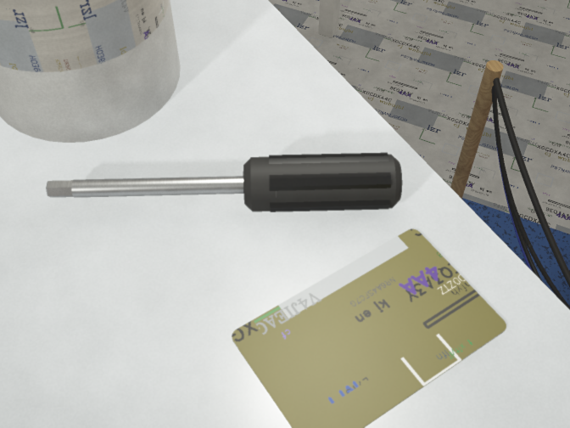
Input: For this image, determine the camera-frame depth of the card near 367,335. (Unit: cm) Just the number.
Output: 24.9
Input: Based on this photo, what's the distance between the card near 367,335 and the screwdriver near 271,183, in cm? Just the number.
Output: 6.7
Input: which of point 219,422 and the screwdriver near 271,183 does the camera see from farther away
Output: screwdriver near 271,183
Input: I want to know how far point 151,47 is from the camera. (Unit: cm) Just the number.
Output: 29.4
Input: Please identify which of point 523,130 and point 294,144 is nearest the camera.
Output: point 294,144
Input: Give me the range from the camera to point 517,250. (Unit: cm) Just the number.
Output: 84.3
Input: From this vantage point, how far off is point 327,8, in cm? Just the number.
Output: 233.0
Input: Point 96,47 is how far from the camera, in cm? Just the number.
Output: 27.3
